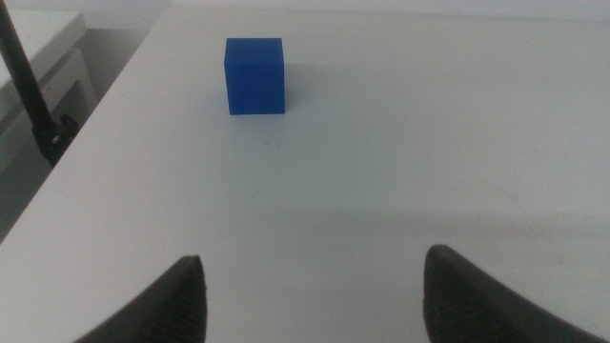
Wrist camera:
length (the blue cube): 6.9 centimeters
